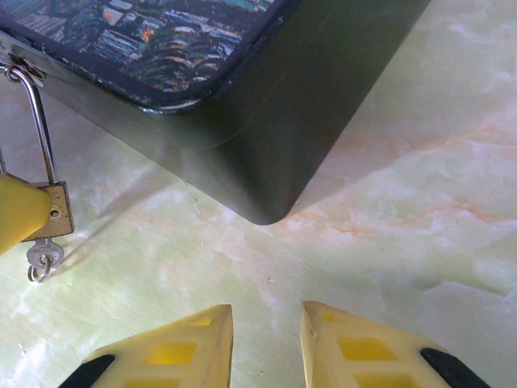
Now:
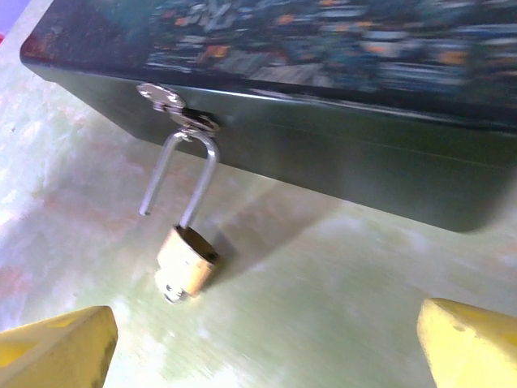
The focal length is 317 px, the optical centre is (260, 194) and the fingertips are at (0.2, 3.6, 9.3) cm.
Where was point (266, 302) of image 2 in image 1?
[90, 274]
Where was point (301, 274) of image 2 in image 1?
[124, 244]
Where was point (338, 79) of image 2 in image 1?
[67, 36]
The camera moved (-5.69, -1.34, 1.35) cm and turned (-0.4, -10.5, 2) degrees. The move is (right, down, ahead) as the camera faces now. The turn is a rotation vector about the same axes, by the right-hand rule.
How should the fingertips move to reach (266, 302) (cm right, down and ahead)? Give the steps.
Same point in image 1: (90, 274)
Lens distortion: small
With the camera's turn undone = (90, 274) rotated by (0.4, 10.5, -2) degrees = (162, 270)
Shift in x = 162 − 266 = -104 px
Pixels from centre = 162 − 260 = -98 px
Depth = (focal length × move right − pixels from centre × move ahead) / shift = (317 × (-5.69) − (-98) × 1.35) / (-104) = (-1803.73 − (-132.3)) / (-104) = -1671.43 / (-104) = 16.1 cm
Right of the camera = (x − centre x) × depth / focal length = (266 − 260) × 16.1 / 317 = 0.3 cm
Down from the camera = (y − centre y) × depth / focal length = (302 − 194) × 16.1 / 317 = 5.5 cm
From the fingertips = (right, down, depth) − fingertips = (0.3, 5.5, 16.1) − (0.2, 3.6, 9.3) = (0.1, 1.9, 6.8) cm
Would the fingertips close on that exact spot? no
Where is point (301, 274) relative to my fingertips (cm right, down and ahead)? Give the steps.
Same point in image 1: (124, 244)
Lens distortion: small
With the camera's turn undone = (124, 244) rotated by (0.4, 10.5, -2) degrees = (190, 242)
Shift in x = 190 − 301 = -111 px
Pixels from centre = 190 − 260 = -70 px
Depth = (focal length × move right − pixels from centre × move ahead) / shift = (317 × (-5.69) − (-70) × 1.35) / (-111) = (-1803.73 − (-94.5)) / (-111) = -1709.23 / (-111) = 15.4 cm
Right of the camera = (x − centre x) × depth / focal length = (301 − 260) × 15.4 / 317 = 2.0 cm
Down from the camera = (y − centre y) × depth / focal length = (274 − 194) × 15.4 / 317 = 3.9 cm
From the fingertips = (right, down, depth) − fingertips = (2.0, 3.9, 15.4) − (0.2, 3.6, 9.3) = (1.8, 0.3, 6.1) cm
Would the fingertips close on that exact spot? no
